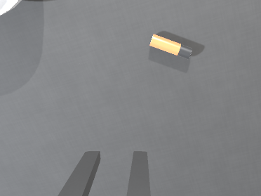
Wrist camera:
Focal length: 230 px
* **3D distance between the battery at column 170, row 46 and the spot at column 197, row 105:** 8.9 centimeters.
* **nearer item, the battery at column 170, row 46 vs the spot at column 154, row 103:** The battery at column 170, row 46.
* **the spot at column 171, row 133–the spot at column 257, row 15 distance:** 18.8 centimeters.
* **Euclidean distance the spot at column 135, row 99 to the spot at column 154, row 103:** 2.7 centimeters.
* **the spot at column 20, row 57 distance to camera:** 32.1 centimeters.
